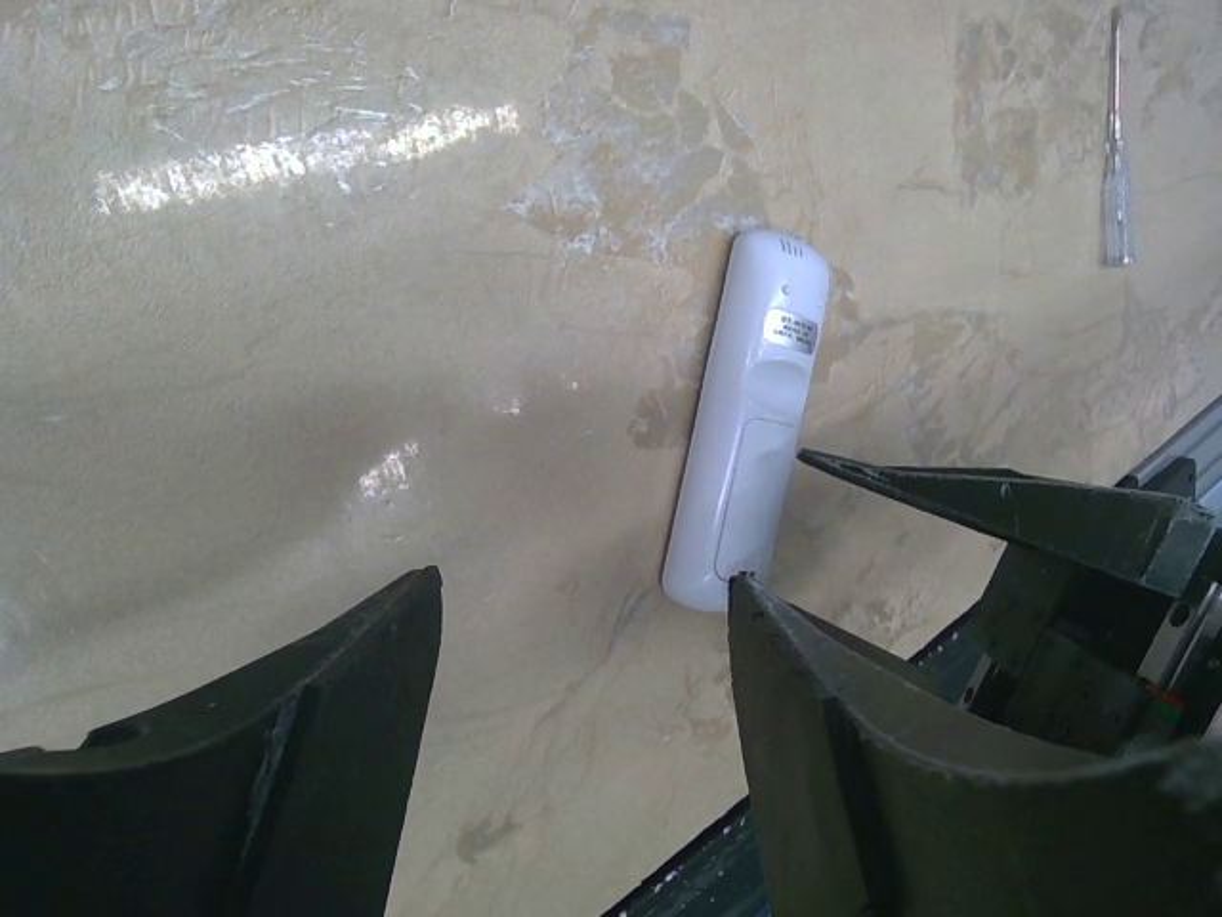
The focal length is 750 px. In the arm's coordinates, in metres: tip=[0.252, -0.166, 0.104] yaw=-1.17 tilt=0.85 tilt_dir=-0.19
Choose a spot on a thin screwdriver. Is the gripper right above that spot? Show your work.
Thin screwdriver: at (1117, 218)
Going straight down, the gripper lands at: (425, 501)
Error right in the image ≈ 0.416 m
Error up in the image ≈ 0.120 m
Image right, in the arm's axes = (cos(yaw), sin(yaw)) = (cos(-1.17), sin(-1.17)) = (0.390, -0.921)
Image up, in the arm's axes = (-sin(yaw), cos(yaw)) = (0.921, 0.390)
Move = error right × image right + error up × image up = 0.416 × (0.390, -0.921) + 0.120 × (0.921, 0.390) = (0.273, -0.336) m
Goal = tip + move = (0.252, -0.166) + (0.273, -0.336) = (0.525, -0.502) m
Distance to move = √(0.273² + (-0.336)²) = 0.433 m
Lined up (within 0.02 m)? 0.433 ≥ 0.02, so no
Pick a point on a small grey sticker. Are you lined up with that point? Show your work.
Small grey sticker: at (787, 329)
Going straight down, the gripper lands at: (425, 501)
Error right in the image ≈ 0.128 m
Error up in the image ≈ 0.052 m
Image right, in the arm's axes = (cos(yaw), sin(yaw)) = (cos(-1.17), sin(-1.17)) = (0.390, -0.921)
Image up, in the arm's axes = (-sin(yaw), cos(yaw)) = (0.921, 0.390)
Move = error right × image right + error up × image up = 0.128 × (0.390, -0.921) + 0.052 × (0.921, 0.390) = (0.098, -0.098) m
Goal = tip + move = (0.252, -0.166) + (0.098, -0.098) = (0.350, -0.264) m
Distance to move = √(0.098² + (-0.098)²) = 0.139 m
Lined up (within 0.02 m)? 0.139 ≥ 0.02, so no
